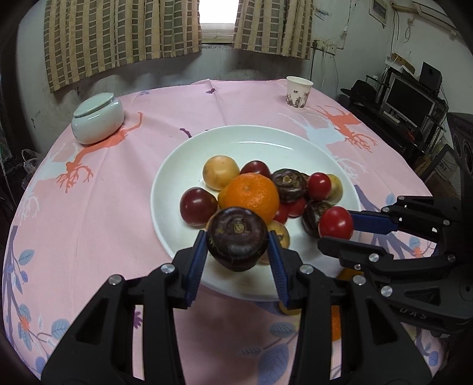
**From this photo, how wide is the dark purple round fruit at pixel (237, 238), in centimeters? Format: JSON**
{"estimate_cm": 4.0}

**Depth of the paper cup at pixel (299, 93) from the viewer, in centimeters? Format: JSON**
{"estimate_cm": 39.7}

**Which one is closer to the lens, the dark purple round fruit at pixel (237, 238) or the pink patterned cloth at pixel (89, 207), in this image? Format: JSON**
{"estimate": "dark purple round fruit"}

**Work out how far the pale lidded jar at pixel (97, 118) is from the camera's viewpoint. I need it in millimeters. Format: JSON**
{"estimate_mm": 273}

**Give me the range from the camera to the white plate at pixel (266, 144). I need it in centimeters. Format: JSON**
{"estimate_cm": 28.7}

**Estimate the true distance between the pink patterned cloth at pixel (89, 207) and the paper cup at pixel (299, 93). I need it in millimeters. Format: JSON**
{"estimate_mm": 499}

